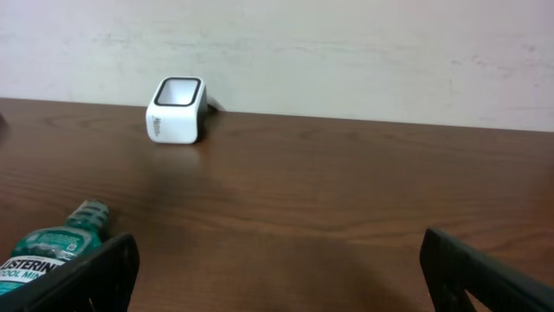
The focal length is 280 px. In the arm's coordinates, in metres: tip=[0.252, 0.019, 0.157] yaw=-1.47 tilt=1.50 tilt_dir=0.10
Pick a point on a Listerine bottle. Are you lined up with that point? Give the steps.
Listerine bottle: pixel (50, 245)
Spot straight below the gripper: below the picture
Gap right in the picture ≈ -0.195 m
Gap up in the picture ≈ 0.107 m
Picture right, in the arm's axes = (cos(yaw), sin(yaw)) = (cos(-1.47), sin(-1.47)) = (0.101, -0.995)
Picture up, in the arm's axes = (-sin(yaw), cos(yaw)) = (0.995, 0.101)
Move = gap right × picture right + gap up × picture up = -0.195 × (0.101, -0.995) + 0.107 × (0.995, 0.101) = (0.087, 0.205) m
Target = tip + move = (0.252, 0.019) + (0.087, 0.205) = (0.339, 0.224) m
Distance to move = √(0.087² + 0.205²) = 0.223 m
Lined up (within 0.02 m)? 0.223 ≥ 0.02, so no
